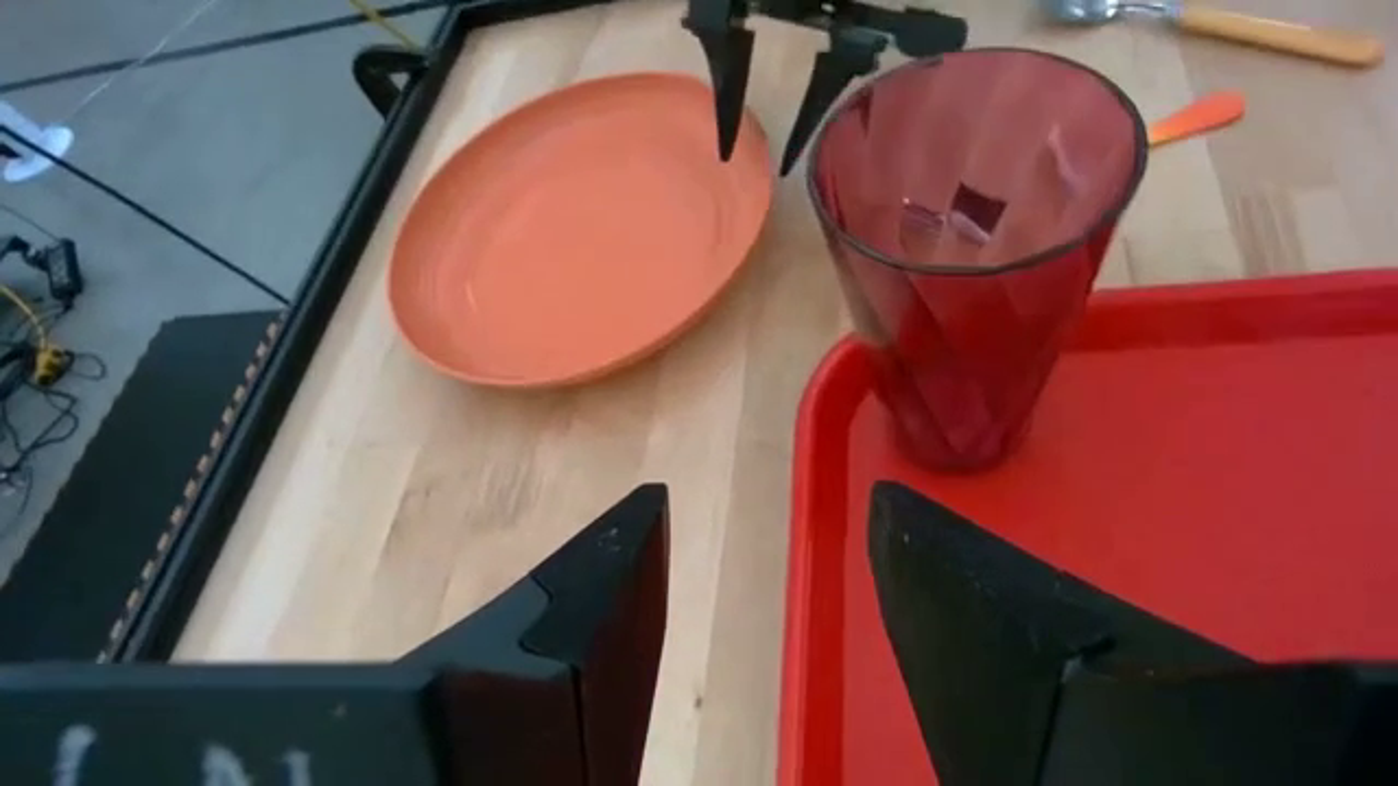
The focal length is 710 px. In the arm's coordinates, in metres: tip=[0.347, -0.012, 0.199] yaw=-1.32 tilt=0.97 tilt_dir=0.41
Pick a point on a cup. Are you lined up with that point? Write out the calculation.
Cup: at (977, 164)
Where the gripper would land if it went straight down: (857, 739)
Error right in the picture ≈ 0.067 m
Error up in the picture ≈ 0.154 m
Picture right, in the arm's axes = (cos(yaw), sin(yaw)) = (cos(-1.32), sin(-1.32)) = (0.248, -0.969)
Picture up, in the arm's axes = (-sin(yaw), cos(yaw)) = (0.969, 0.248)
Move = error right × picture right + error up × picture up = 0.067 × (0.248, -0.969) + 0.154 × (0.969, 0.248) = (0.166, -0.027) m
New position = tip + move = (0.347, -0.012) + (0.166, -0.027) = (0.513, -0.039) m
Length of the move = √(0.166² + (-0.027)²) = 0.168 m
Lined up (within 0.02 m)? 0.168 ≥ 0.02, so no
